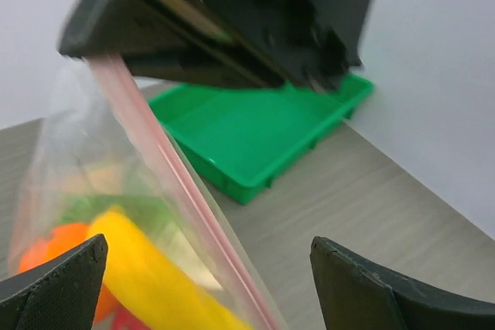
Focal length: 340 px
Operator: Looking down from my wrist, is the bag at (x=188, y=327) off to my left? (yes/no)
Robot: yes
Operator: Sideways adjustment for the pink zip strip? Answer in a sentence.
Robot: To be in line with the pink zip strip, the fingertips should slide 2.9 cm to the left.
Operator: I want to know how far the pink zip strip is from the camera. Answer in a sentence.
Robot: The estimated depth of the pink zip strip from the camera is 12.4 cm.
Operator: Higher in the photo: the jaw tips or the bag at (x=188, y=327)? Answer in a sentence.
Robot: In the photo, the jaw tips appear higher than the bag at (x=188, y=327).
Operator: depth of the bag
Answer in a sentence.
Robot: The bag appears at a camera distance of 20.0 cm.
